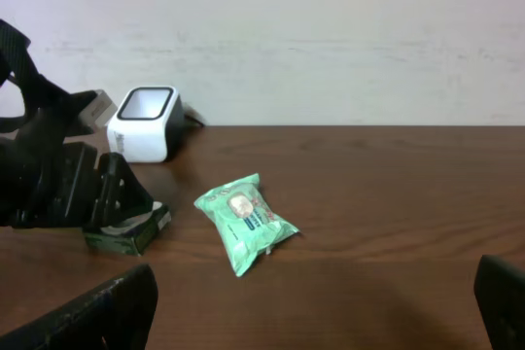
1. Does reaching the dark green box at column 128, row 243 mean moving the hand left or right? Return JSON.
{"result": "left"}
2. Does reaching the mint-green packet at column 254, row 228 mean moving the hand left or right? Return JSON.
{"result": "left"}
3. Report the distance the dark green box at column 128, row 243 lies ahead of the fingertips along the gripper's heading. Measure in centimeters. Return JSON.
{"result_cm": 18}
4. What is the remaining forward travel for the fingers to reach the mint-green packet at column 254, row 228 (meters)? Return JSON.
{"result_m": 0.19}
